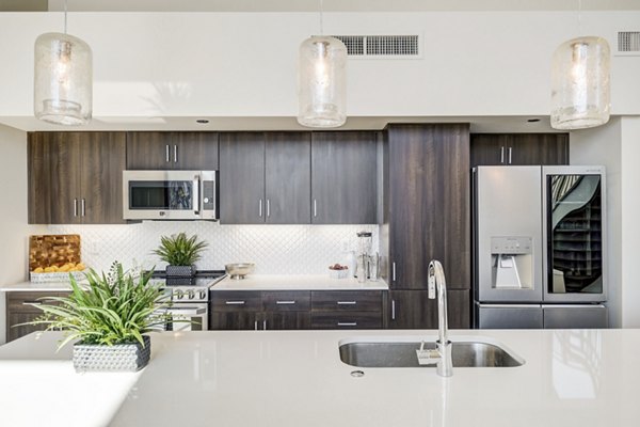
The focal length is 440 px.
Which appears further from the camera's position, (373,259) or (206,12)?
(373,259)

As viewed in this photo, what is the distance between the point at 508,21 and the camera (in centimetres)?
318

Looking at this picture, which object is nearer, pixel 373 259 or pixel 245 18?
pixel 245 18

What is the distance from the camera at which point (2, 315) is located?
3578 mm

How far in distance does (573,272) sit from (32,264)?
441 cm

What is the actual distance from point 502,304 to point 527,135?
5.13 ft

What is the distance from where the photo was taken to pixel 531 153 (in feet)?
12.8

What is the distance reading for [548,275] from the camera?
328 centimetres

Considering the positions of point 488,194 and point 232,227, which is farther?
point 232,227

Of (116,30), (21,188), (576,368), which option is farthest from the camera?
(21,188)

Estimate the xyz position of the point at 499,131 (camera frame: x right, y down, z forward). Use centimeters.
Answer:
(153, -70, 380)

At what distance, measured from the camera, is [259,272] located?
4.14 meters

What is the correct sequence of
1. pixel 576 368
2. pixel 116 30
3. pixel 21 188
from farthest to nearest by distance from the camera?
1. pixel 21 188
2. pixel 116 30
3. pixel 576 368

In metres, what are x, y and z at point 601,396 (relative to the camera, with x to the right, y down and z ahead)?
(0.86, 0.56, 1.37)

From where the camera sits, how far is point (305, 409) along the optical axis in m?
1.30

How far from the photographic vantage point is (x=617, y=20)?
3.19 meters

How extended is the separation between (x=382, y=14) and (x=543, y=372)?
258 cm

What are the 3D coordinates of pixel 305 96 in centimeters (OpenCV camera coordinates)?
(-6, -46, 175)

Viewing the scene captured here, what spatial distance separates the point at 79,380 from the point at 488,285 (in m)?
2.73

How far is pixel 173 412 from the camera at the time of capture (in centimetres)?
128

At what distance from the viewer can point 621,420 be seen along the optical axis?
4.01 feet

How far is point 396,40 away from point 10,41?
2749mm

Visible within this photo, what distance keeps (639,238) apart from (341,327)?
2.26 metres
